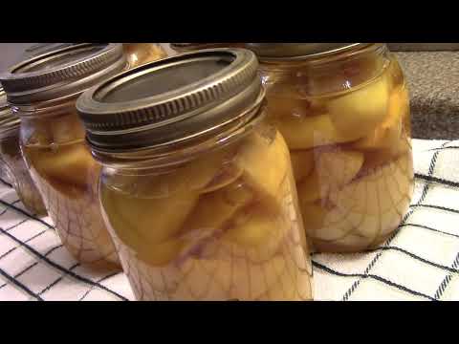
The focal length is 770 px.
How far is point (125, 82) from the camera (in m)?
0.348
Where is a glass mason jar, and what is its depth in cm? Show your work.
Pixel: (197, 181)
Edges: (145, 66), (251, 299)
Apparent size = sqrt((251 - 145)^2 + (299 - 66)^2) = 256 px
Physical size ≈ 10.7 cm
Distance from the camera = focal length * physical size / apparent size = 770 * 10.7 / 256 = 32.2 cm
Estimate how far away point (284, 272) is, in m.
0.343
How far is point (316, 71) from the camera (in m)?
0.365
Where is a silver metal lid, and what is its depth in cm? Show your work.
Pixel: (170, 100)
Edges: (84, 123), (256, 74)
Apparent size = sqrt((256 - 84)^2 + (123 - 74)^2) = 179 px
Physical size ≈ 7.1 cm
Distance from the camera = focal length * physical size / apparent size = 770 * 7.1 / 179 = 30.5 cm
